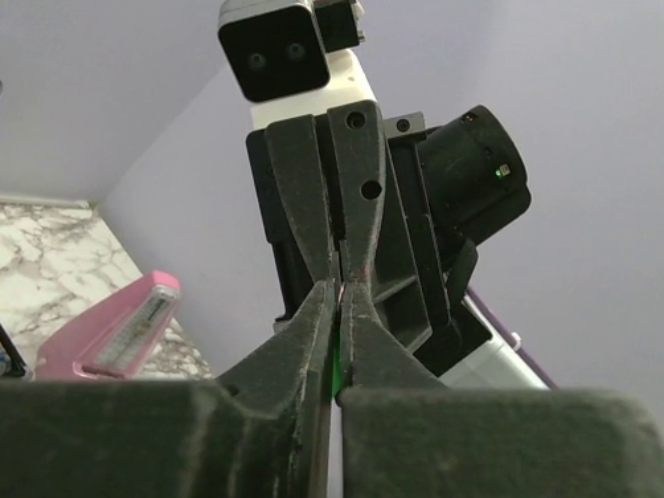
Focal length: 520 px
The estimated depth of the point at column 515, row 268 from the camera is 0.78 m.
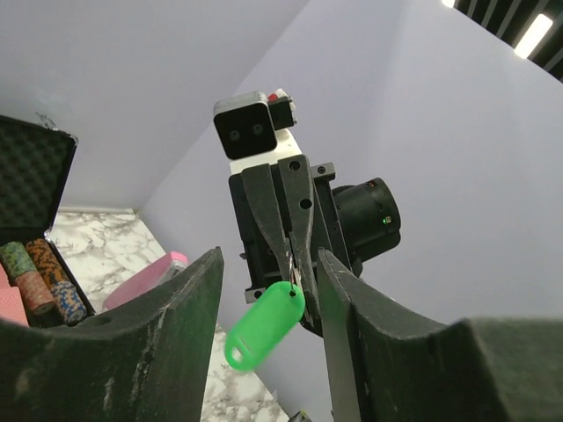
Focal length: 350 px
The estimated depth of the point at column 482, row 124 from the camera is 0.73 m.
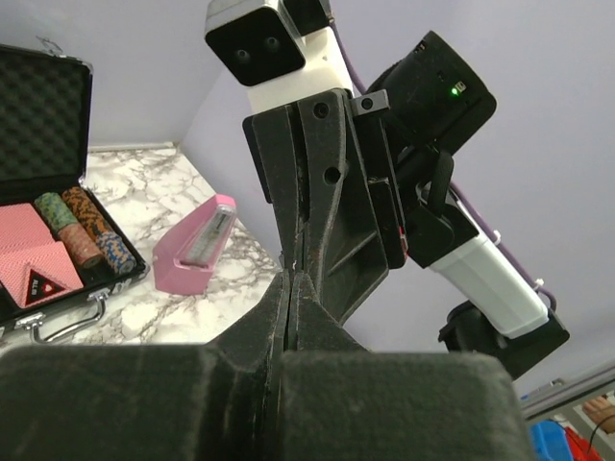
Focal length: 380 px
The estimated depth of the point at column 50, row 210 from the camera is 0.59 m.
